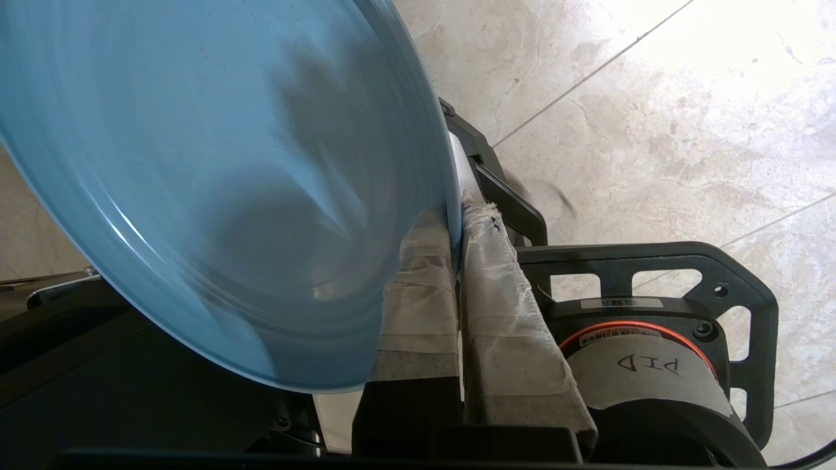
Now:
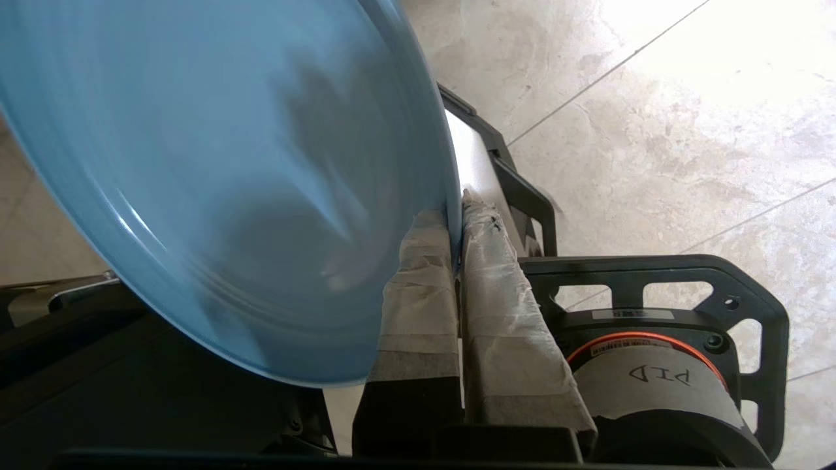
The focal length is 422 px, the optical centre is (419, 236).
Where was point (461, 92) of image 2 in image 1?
[440, 86]
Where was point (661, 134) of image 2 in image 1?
[666, 133]
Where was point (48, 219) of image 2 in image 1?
out of view
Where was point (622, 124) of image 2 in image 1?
[622, 121]
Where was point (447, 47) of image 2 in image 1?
[424, 36]
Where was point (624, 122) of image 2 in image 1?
[624, 119]
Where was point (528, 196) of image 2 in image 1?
[515, 209]
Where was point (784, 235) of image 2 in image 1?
[802, 244]
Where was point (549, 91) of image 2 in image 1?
[540, 84]
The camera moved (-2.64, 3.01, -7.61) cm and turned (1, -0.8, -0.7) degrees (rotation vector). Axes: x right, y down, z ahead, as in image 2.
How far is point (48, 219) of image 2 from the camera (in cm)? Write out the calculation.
Match in image 1: out of view, so can't triangulate
Depth ≈ 114.7 cm
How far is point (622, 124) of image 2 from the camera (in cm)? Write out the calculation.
Match in image 1: (622, 121)
Lens distortion: small
Corrected for the turn = (622, 121) rotated by (-1, 0.8, 0.7) degrees = (630, 131)
Parallax in x = 630 - 622 = 8 px, too small to triangulate
Depth ≈ 66.7 cm
